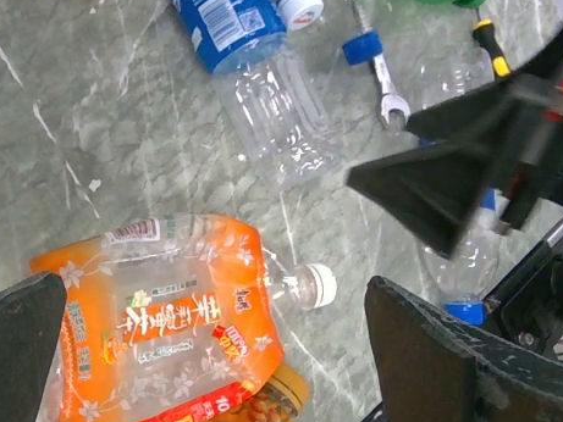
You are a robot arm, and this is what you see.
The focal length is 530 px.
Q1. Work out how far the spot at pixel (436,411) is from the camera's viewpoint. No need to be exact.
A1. 10 cm

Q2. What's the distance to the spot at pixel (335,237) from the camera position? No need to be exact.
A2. 43 cm

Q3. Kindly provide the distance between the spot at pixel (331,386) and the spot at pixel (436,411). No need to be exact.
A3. 32 cm

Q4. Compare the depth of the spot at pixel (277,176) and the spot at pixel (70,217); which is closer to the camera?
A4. the spot at pixel (70,217)

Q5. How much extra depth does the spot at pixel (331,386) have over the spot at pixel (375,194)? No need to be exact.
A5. 9 cm

